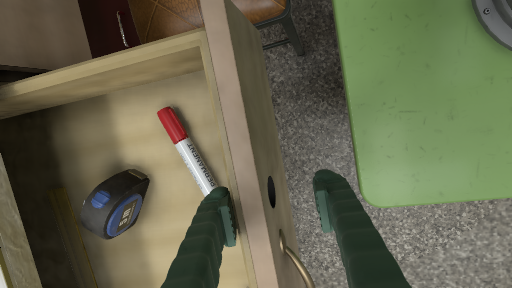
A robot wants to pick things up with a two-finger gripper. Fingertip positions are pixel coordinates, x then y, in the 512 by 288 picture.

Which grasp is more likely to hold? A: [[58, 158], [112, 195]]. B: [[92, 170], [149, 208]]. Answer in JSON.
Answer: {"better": "B", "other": "finger_hits_object"}

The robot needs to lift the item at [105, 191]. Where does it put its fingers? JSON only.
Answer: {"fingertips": [[88, 187], [144, 225]]}

